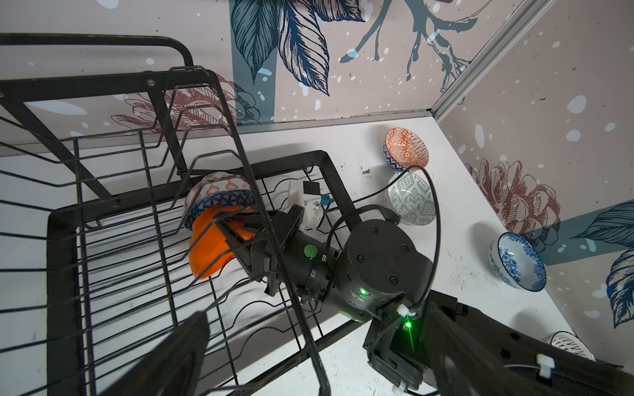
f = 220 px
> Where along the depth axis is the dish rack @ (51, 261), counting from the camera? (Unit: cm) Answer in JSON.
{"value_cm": 26.7}
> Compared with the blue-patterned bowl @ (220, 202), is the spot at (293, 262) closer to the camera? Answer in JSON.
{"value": true}
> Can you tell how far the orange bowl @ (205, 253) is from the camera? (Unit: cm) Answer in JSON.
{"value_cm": 27.7}
